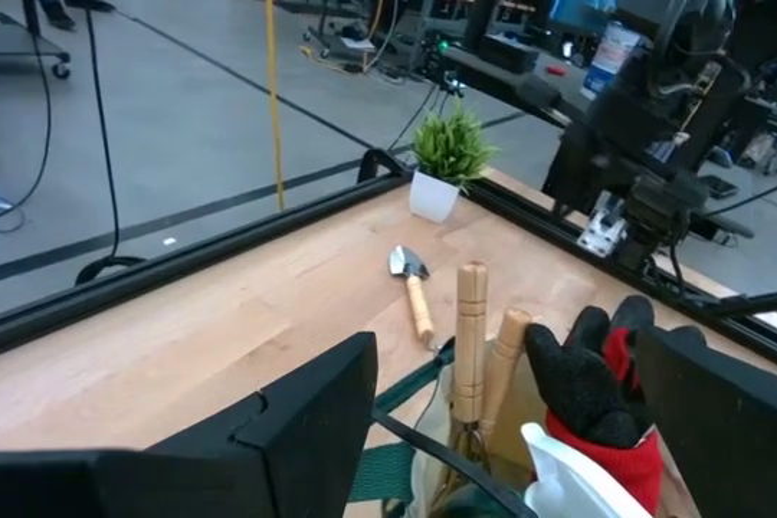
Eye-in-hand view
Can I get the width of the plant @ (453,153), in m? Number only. 0.101
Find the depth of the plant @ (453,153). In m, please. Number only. 0.619
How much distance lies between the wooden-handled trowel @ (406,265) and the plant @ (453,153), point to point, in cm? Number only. 16.9
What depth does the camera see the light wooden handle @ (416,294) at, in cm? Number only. 51.7
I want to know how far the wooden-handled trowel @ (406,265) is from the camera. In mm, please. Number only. 560
